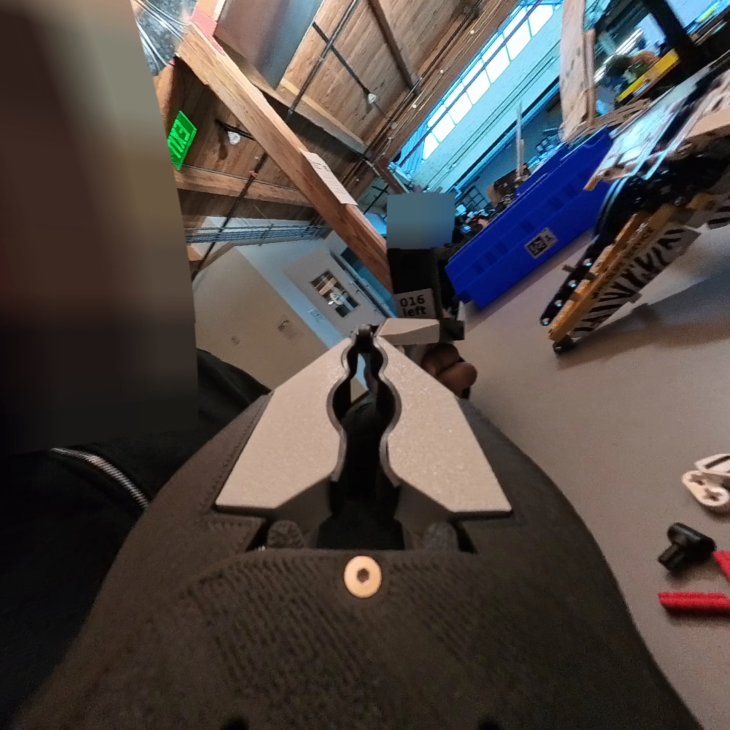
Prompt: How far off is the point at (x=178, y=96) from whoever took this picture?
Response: 215.9cm.

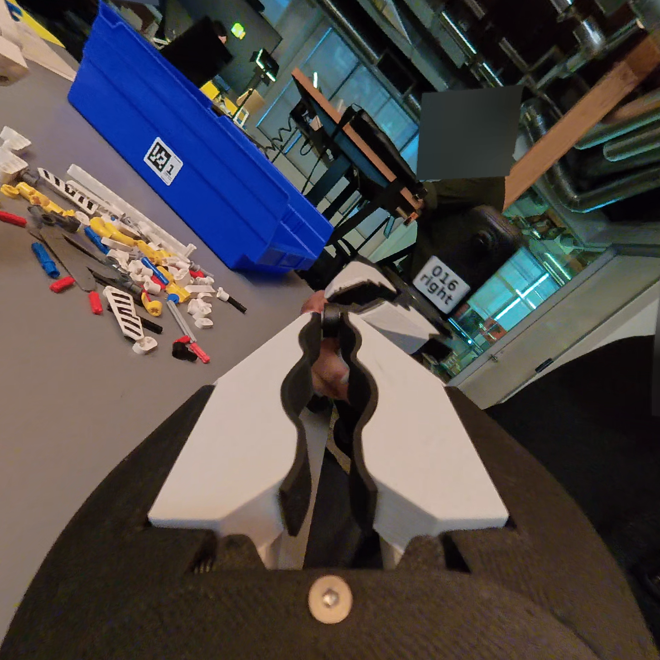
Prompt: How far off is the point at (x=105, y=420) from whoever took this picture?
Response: 15.5cm.

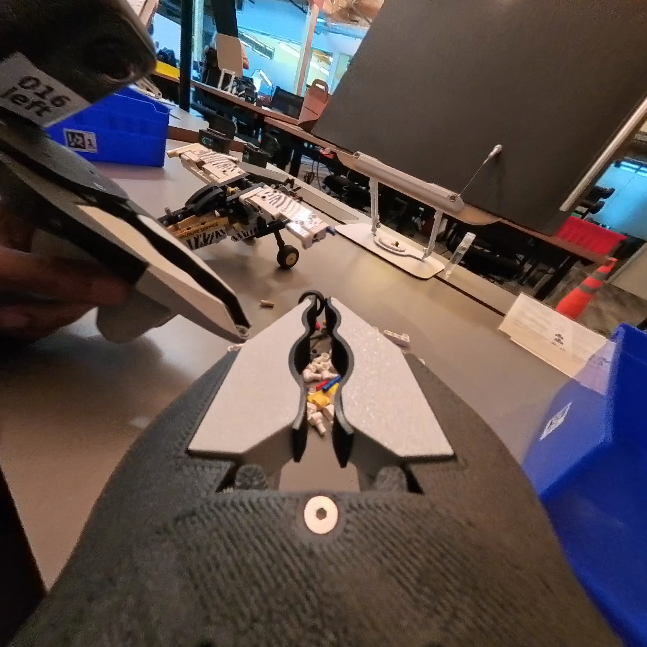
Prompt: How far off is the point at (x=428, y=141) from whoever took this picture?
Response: 44.7cm.

